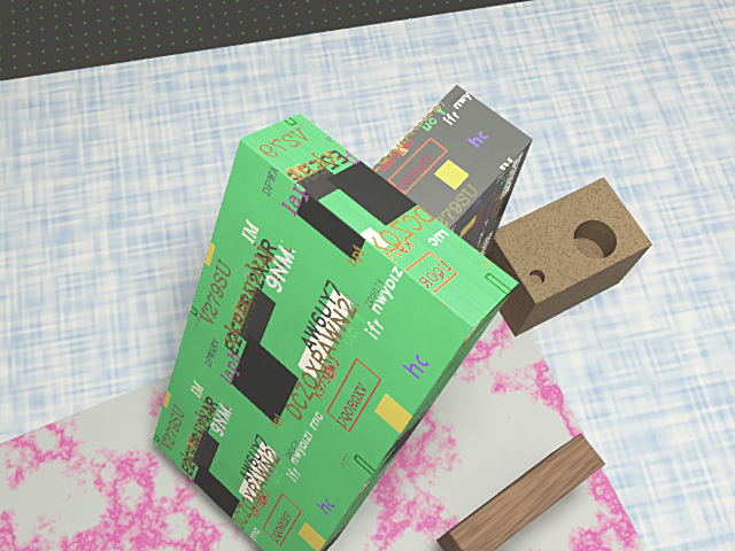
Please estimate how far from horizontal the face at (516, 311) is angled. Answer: 90°
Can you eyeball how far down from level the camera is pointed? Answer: 68°
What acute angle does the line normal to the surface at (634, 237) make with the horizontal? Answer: 90°
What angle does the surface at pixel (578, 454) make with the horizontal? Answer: 0°
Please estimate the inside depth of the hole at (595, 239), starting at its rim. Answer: 3.0 centimeters
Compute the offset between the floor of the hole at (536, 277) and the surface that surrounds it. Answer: 0.9 centimeters
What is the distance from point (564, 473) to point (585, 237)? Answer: 17.8 centimeters
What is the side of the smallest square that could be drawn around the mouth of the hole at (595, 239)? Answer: 2.9 centimeters
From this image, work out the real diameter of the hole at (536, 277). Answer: 1.1 centimeters
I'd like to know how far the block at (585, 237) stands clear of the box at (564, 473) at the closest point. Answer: 8.7 centimeters
